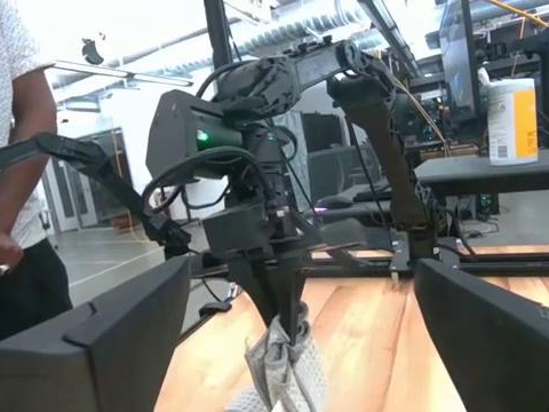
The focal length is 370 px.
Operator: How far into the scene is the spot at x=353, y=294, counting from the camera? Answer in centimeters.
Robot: I'd estimate 68.5 centimeters.
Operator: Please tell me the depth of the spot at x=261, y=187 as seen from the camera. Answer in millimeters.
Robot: About 330 millimeters from the camera.
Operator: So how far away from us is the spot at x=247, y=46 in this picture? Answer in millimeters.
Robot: Maybe 4241 millimeters.
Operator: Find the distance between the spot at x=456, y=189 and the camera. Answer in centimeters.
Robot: Roughly 99.8 centimeters.
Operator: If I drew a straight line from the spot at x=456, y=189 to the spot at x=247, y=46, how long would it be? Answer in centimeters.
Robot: It comes to 377.7 centimeters.
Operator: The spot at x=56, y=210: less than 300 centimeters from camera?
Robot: no
